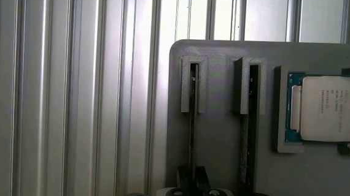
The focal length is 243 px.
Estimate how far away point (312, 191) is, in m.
0.17
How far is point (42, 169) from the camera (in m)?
0.18
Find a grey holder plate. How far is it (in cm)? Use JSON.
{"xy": [220, 154], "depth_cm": 16.9}
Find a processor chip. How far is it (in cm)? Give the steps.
Pixel: (325, 108)
Edges: (328, 141), (332, 75)
Size in the image = √((332 - 328)² + (141 - 75)²) = 66 px
True size ≈ 4.2 cm
Depth = focal length × true size / size in the image = 243 × 4.2 / 66 = 15.5 cm
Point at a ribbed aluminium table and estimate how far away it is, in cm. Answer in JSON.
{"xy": [66, 105], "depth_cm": 18.1}
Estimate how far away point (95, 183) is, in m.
0.18
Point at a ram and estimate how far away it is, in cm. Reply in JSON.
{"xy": [192, 127], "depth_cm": 15.8}
